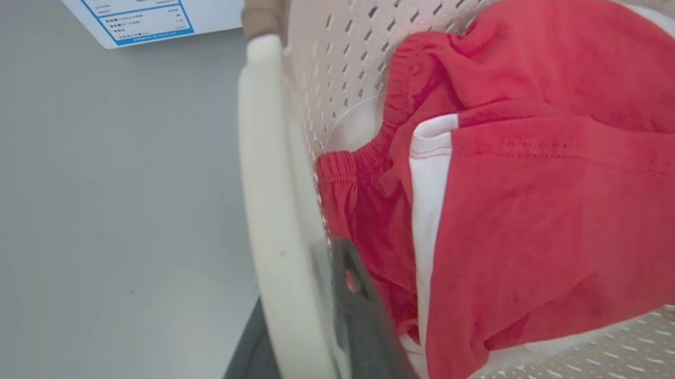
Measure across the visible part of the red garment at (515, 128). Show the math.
Physical size: about 15.9 cm
Endpoints: (482, 12), (574, 333)
Size in pixels = sqrt((574 - 482)^2 + (333 - 12)^2) = 334 px
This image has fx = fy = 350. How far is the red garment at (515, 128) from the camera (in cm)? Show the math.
Distance from the camera = focal length * physical size / size in pixels = 350 * 15.9 / 334 = 16.7 cm
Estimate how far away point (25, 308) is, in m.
0.20
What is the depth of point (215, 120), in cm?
21.1
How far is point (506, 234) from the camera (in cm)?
14.6
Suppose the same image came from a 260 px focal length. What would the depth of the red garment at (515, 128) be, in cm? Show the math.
Distance from the camera = focal length * physical size / size in pixels = 260 * 15.9 / 334 = 12.4 cm
